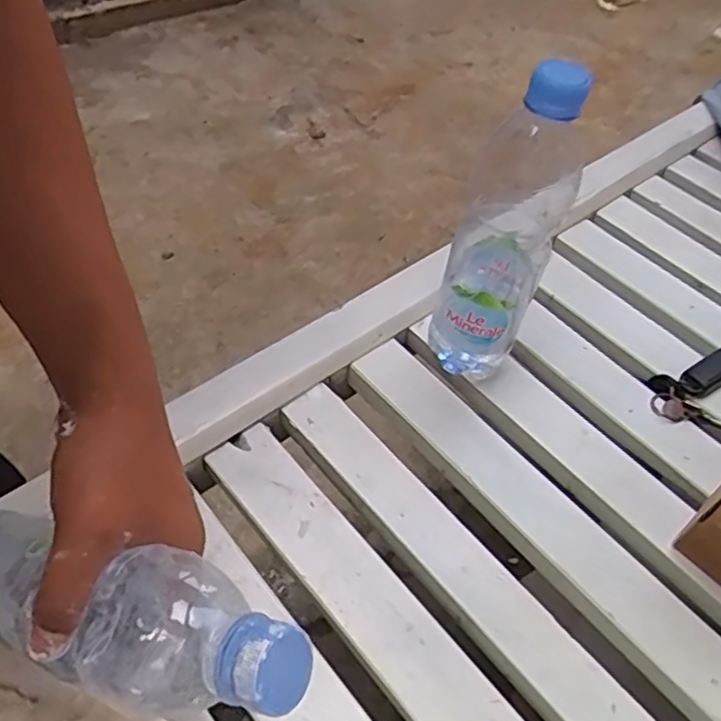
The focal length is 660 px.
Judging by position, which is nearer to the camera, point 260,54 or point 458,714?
point 458,714

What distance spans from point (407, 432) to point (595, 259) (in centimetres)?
28.5

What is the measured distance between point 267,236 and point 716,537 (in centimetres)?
96.2

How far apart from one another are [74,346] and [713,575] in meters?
0.42

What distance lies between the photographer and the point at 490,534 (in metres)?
0.47

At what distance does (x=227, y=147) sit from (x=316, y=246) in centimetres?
36.3

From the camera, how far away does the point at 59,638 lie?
0.27 metres

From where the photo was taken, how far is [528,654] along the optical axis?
0.40 meters

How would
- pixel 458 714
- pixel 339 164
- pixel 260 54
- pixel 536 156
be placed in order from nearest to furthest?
pixel 458 714 < pixel 536 156 < pixel 339 164 < pixel 260 54

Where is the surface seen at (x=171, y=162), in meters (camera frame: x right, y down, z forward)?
(-0.382, -0.400, 1.334)

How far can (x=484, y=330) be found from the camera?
18.73 inches

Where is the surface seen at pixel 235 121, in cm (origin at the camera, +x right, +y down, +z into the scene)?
(-27.0, -51.6, 142.5)

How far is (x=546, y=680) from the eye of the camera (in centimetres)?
39.2

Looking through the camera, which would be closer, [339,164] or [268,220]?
[268,220]

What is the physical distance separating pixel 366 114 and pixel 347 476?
1.19m

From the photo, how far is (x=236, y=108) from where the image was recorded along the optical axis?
57.04 inches

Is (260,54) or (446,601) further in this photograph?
(260,54)

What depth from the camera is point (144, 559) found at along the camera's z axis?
273 mm

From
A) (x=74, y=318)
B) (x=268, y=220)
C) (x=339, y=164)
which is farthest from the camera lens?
(x=339, y=164)

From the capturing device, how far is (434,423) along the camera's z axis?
0.50 m

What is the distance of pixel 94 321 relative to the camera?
29.9 centimetres

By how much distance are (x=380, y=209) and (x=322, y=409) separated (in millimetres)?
816

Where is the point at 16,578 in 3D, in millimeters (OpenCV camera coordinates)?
(-159, 100, 304)
